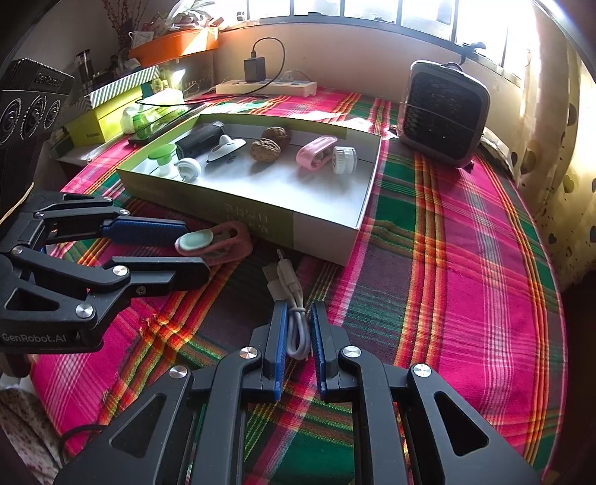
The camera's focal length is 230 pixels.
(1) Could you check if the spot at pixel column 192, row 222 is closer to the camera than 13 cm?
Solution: nope
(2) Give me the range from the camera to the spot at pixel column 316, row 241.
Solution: 13.7 cm
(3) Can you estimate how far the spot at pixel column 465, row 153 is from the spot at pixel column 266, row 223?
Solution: 26.5 cm
